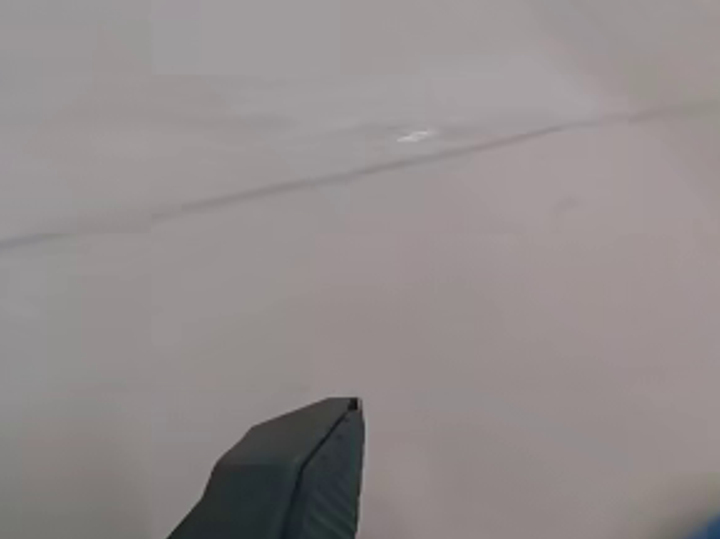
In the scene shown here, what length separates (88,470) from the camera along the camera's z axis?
133 mm

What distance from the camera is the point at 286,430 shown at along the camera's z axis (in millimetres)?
92

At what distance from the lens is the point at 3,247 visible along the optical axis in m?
0.167

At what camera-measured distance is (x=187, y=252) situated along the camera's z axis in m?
0.176

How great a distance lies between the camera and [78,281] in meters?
0.165

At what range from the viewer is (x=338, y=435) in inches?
3.83

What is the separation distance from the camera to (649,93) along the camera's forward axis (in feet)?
0.879

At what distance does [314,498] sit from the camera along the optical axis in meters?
0.077
